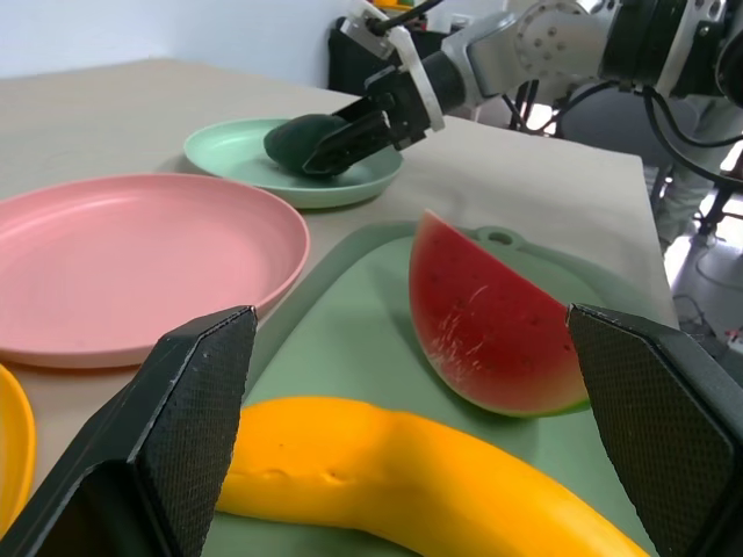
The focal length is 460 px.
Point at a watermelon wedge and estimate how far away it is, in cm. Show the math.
Pixel: (493, 337)
Endpoints: (450, 387), (526, 280)
Size in pixels = sqrt((526 - 450)^2 + (387 - 280)^2) = 131 px
True size ≈ 5.9 cm
Distance from the camera = focal length * true size / size in pixels = 460 * 5.9 / 131 = 20.7 cm
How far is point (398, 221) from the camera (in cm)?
35.6
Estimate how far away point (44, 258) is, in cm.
26.8
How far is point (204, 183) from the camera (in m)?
0.34
